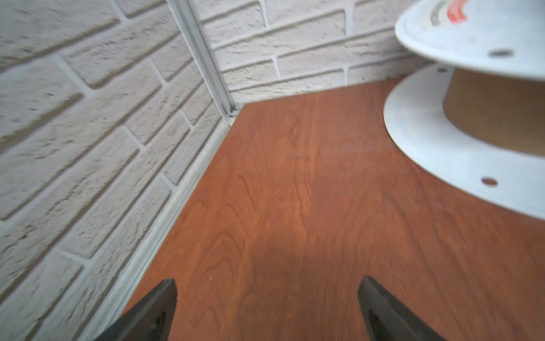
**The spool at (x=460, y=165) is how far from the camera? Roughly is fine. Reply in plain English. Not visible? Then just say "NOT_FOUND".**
Around 201 mm.

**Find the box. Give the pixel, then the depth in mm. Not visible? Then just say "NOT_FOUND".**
NOT_FOUND

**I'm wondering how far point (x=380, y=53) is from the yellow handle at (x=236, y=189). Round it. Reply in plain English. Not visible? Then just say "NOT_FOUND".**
NOT_FOUND

